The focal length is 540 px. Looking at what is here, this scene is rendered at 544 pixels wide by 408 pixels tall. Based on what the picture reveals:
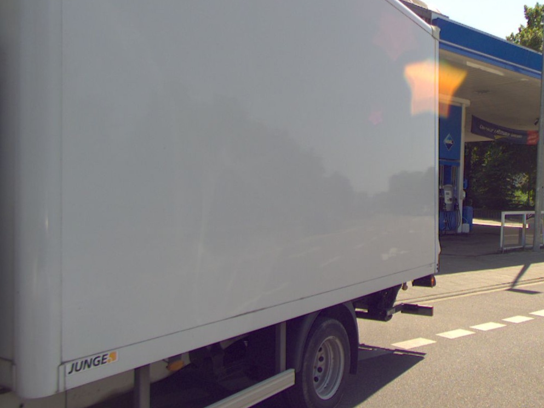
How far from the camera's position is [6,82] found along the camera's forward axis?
235 cm

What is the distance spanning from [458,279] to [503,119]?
15553 mm

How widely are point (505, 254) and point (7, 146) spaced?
13.4 meters

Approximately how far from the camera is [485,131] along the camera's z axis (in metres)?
19.1

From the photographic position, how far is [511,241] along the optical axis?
16.8m

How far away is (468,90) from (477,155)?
34.1 meters

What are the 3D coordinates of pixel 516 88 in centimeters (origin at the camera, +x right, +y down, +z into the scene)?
(777, -353, 1629)

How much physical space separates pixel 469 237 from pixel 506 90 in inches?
192

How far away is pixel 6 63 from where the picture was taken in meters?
2.35

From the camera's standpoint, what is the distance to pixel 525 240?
1714 centimetres

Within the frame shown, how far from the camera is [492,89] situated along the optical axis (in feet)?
54.5

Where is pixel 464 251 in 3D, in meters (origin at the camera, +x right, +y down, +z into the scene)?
(5.23, 1.24, 14.13)

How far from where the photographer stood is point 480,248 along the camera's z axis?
48.0 feet

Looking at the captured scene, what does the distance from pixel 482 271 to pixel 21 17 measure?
34.0ft

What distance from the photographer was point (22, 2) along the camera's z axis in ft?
7.38

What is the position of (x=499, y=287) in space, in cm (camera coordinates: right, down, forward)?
(424, 149, 962)

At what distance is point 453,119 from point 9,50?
17489mm

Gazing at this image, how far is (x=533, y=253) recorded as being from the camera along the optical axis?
13.7 metres
